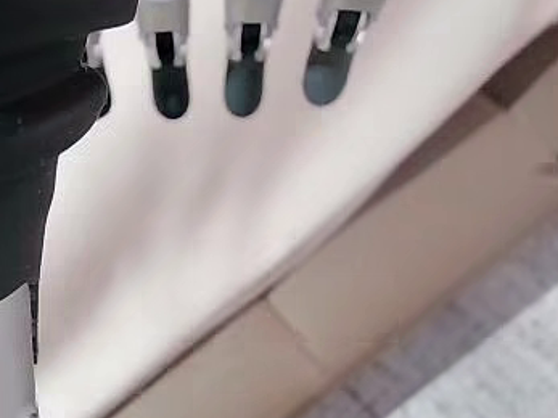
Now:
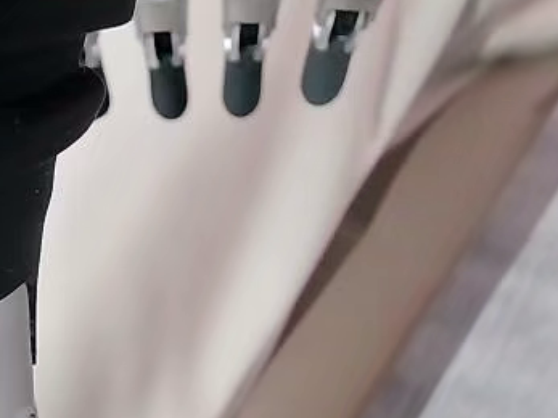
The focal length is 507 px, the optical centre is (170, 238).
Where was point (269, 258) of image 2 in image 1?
[383, 83]
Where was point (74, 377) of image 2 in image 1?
[133, 143]
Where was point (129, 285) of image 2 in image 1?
[217, 56]
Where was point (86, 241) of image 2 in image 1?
out of view
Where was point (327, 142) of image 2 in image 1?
out of view
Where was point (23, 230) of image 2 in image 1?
on the gripper
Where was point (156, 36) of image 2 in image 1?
on the gripper
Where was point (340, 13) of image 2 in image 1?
on the gripper
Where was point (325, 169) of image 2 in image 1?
out of view
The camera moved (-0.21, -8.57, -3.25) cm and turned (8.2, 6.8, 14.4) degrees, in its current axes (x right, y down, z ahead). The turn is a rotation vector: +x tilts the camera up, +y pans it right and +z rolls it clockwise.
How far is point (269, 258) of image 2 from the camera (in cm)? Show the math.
In image 1: (383, 83)
Lens distortion: small
Without the rotation = (383, 83) rotated by (-8.2, -6.8, -14.4) degrees = (277, 126)
Parallax in y = 126 − 258 = -132 px
Pixels from centre = 126 − 238 = -112 px
Depth = (focal length × move down − pixels from centre × move ahead) ÷ parallax = (507 × (-8.57) − (-112) × (-3.25)) ÷ (-132) = (-4344.99 − 364) ÷ (-132) = -4708.99 ÷ (-132) = 35.7 cm
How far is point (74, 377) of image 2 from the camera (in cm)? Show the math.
In image 1: (133, 143)
Lens distortion: small
Without the rotation = (133, 143) rotated by (-8.2, -6.8, -14.4) degrees = (60, 235)
Parallax in y = 235 − 377 = -142 px
Pixels from centre = 235 − 238 = -3 px
Depth = (focal length × move down − pixels from centre × move ahead) ÷ parallax = (507 × (-8.57) − (-3) × (-3.25)) ÷ (-142) = (-4344.99 − 9.75) ÷ (-142) = -4354.74 ÷ (-142) = 30.7 cm
